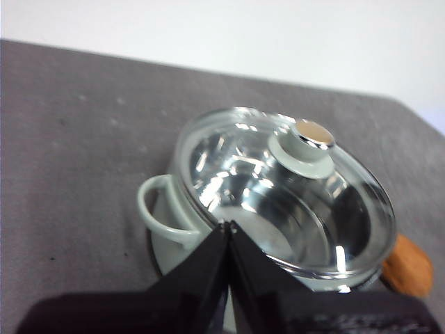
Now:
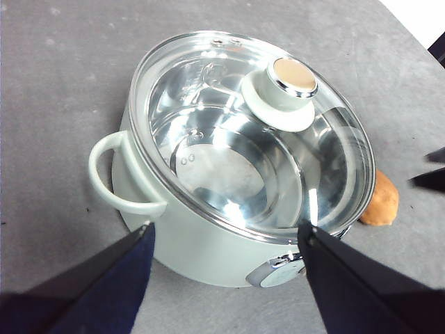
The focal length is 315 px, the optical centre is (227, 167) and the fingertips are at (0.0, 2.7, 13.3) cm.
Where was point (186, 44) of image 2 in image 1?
[223, 117]
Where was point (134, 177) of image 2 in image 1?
[174, 212]
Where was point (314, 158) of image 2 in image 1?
[336, 214]
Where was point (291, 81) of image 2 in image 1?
[311, 136]
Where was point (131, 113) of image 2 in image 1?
[177, 159]
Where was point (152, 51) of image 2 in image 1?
[195, 119]
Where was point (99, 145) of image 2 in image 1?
[147, 183]
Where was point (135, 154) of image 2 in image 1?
[177, 193]
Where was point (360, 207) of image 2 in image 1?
[383, 253]
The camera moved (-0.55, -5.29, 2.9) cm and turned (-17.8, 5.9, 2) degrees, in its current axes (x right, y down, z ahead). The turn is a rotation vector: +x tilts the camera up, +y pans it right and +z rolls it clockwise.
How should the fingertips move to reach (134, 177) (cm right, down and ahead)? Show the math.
Same point in image 1: (174, 212)
Lens distortion: small
Without the rotation = (174, 212) rotated by (17.8, -5.9, -2) degrees = (139, 116)
Parallax in y = 116 − 177 = -61 px
Pixels from centre = 116 − 167 = -51 px
Depth = (focal length × move down − pixels from centre × move ahead) / parallax = (315 × (-5.29) − (-51) × 2.9) / (-61) = (-1666.35 − (-147.9)) / (-61) = -1518.45 / (-61) = 24.9 cm
Right of the camera = (x − centre x) × depth / focal length = (134 − 227) × 24.9 / 315 = -7.4 cm
Down from the camera = (y − centre y) × depth / focal length = (177 − 167) × 24.9 / 315 = 0.8 cm
From the fingertips = (right, down, depth) − fingertips = (-7.4, 0.8, 24.9) − (0.0, 2.7, 13.3) = (-7.4, -1.9, 11.6) cm
Is that point where the fingertips would close? no
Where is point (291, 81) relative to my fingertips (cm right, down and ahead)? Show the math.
Same point in image 1: (311, 136)
Lens distortion: small
Without the rotation = (311, 136) rotated by (17.8, -5.9, -2) degrees = (279, 30)
Parallax in y = 30 − 81 = -51 px
Pixels from centre = 30 − 167 = -137 px
Depth = (focal length × move down − pixels from centre × move ahead) / parallax = (315 × (-5.29) − (-137) × 2.9) / (-51) = (-1666.35 − (-397.3)) / (-51) = -1269.05 / (-51) = 24.9 cm
Right of the camera = (x − centre x) × depth / focal length = (291 − 227) × 24.9 / 315 = 5.1 cm
Down from the camera = (y − centre y) × depth / focal length = (81 − 167) × 24.9 / 315 = -6.8 cm
From the fingertips = (right, down, depth) − fingertips = (5.1, -6.8, 24.9) − (0.0, 2.7, 13.3) = (5.1, -9.5, 11.6) cm
Is that point where the fingertips would close? no
